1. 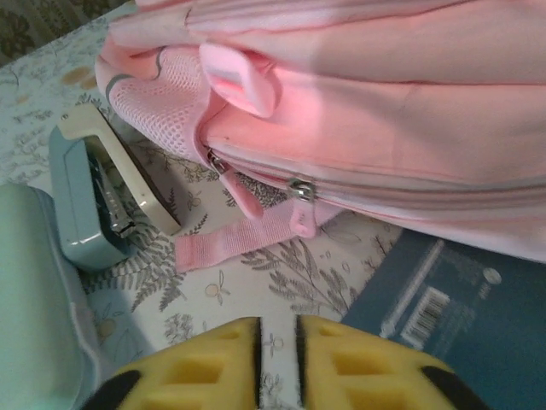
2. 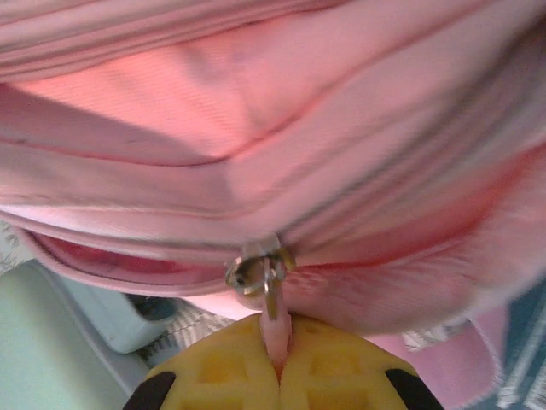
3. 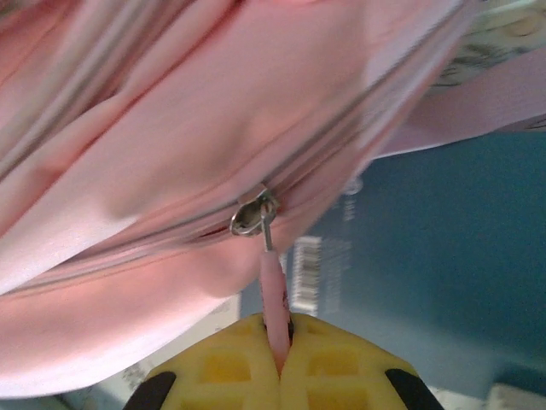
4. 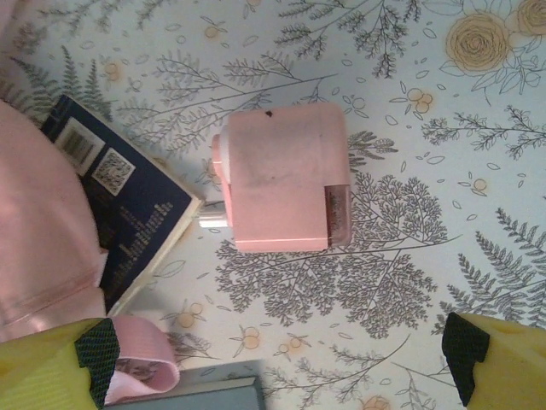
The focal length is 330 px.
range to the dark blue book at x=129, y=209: 22 centimetres
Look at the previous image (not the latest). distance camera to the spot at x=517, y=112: 12 centimetres
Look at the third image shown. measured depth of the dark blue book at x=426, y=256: 12 centimetres
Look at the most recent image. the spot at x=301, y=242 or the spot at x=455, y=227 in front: The spot at x=301, y=242
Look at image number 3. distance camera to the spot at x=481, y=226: 11 centimetres
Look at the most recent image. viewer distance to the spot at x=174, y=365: 21 centimetres
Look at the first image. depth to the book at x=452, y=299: 16 centimetres
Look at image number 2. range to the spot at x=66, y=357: 17 centimetres
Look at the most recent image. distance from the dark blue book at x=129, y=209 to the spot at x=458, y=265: 22 centimetres
